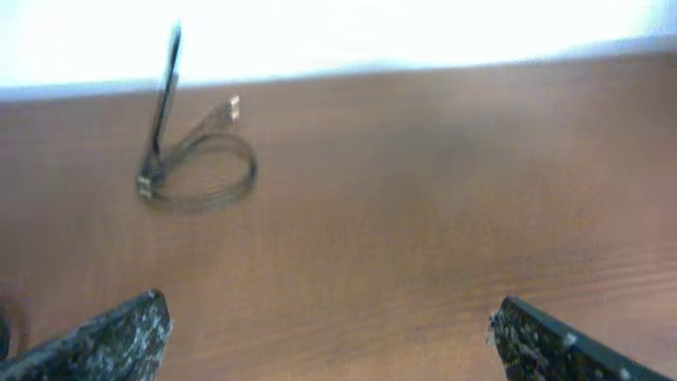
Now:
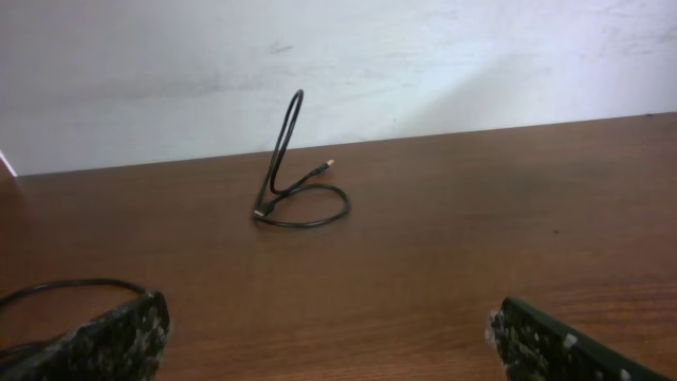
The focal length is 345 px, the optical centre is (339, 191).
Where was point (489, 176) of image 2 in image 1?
[408, 133]
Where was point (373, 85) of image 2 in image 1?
[287, 6]
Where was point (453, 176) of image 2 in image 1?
[371, 131]
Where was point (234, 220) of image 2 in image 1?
[112, 191]
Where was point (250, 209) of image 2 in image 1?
[133, 173]
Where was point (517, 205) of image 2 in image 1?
[431, 175]
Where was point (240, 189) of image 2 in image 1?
[121, 143]
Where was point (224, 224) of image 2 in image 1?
[100, 198]
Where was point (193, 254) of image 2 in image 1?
[58, 243]
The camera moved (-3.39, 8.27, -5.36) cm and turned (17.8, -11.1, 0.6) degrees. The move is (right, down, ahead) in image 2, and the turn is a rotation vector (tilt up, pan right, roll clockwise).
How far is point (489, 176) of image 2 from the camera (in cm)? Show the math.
In image 1: (408, 133)
Lens distortion: small
Corrected for the turn = (408, 133) rotated by (-17.8, 11.1, -0.6) degrees = (481, 240)
Shift in y = 240 - 176 = 64 px
Pixels from centre = 240 - 191 = 49 px
Depth = (focal length × move down - pixels from centre × move ahead) / shift = (345 × 8.27 - 49 × (-5.36)) / 64 = (2853.15 - (-262.64)) / 64 = 3115.79 / 64 = 48.7 cm
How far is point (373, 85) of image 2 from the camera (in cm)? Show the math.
In image 1: (287, 6)
Lens distortion: small
Corrected for the turn = (287, 6) rotated by (-17.8, 11.1, -0.6) degrees = (355, 129)
Shift in y = 129 - 85 = 44 px
Pixels from centre = 129 - 191 = -62 px
Depth = (focal length × move down - pixels from centre × move ahead) / shift = (345 × 8.27 - (-62) × (-5.36)) / 44 = (2853.15 - 332.32) / 44 = 2520.83 / 44 = 57.3 cm
